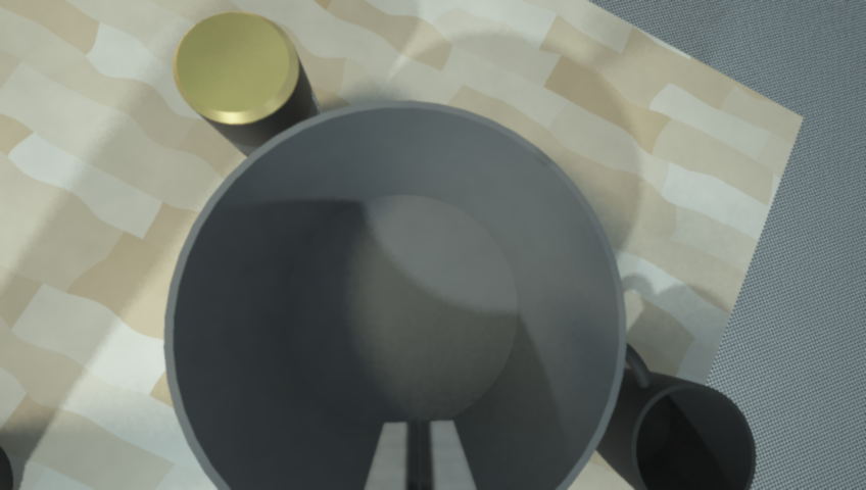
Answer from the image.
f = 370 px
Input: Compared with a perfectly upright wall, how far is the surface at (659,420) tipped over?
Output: 90 deg
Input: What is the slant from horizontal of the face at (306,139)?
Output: 87 deg
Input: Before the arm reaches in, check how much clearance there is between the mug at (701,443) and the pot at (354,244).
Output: 44 mm
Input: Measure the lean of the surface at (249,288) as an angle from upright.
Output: 8 deg
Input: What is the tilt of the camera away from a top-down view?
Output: 9 deg
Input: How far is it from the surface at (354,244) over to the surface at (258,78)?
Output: 145 mm
